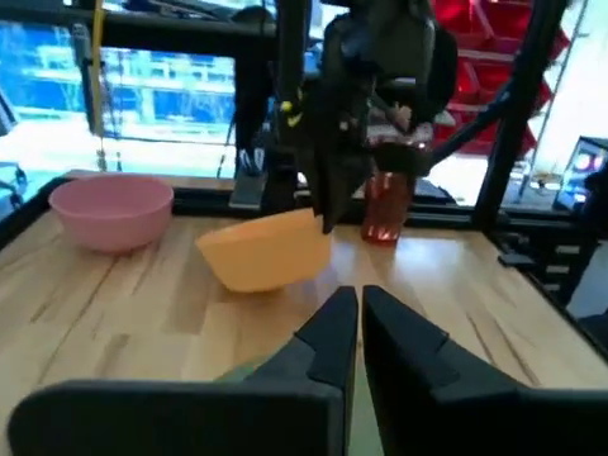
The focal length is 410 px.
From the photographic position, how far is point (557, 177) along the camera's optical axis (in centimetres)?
294.3

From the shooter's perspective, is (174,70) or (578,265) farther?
(174,70)

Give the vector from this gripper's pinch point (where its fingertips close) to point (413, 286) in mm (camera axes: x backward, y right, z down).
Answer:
(-442, 135, 60)

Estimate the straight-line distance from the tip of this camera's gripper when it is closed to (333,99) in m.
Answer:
0.300

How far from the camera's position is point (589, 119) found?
274.1cm

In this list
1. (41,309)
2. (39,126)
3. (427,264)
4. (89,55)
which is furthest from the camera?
(39,126)

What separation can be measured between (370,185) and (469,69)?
239.8 cm

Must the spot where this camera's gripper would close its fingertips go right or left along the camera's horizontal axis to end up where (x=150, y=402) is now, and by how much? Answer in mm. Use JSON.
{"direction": "left", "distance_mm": 27}

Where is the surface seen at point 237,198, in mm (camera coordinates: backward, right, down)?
(-699, -112, -50)

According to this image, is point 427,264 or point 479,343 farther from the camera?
point 427,264

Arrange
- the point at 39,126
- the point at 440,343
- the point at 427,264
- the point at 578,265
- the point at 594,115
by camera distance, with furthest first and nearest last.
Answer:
the point at 39,126
the point at 594,115
the point at 578,265
the point at 427,264
the point at 440,343

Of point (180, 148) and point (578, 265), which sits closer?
point (578, 265)

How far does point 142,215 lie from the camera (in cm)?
51.8

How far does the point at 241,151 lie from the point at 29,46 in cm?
281.6

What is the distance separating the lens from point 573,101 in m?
2.751

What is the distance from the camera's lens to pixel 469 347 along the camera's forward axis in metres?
0.449

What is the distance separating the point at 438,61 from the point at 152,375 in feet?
5.868

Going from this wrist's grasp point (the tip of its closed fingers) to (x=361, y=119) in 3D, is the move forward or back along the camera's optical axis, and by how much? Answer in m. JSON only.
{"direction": "forward", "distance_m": 0.273}

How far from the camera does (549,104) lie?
9.179 ft

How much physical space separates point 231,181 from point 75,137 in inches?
110.15

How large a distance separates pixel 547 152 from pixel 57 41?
11.652 ft

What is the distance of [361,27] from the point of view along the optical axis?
1.073ft

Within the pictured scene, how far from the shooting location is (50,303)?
0.455 metres

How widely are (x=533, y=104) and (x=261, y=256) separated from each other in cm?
49.8

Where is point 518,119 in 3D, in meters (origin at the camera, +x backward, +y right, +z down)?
(-0.636, 0.340, -0.171)

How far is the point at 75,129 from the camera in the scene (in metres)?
3.127

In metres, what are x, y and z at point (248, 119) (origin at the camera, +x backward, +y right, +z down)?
(-0.955, -0.127, -0.250)
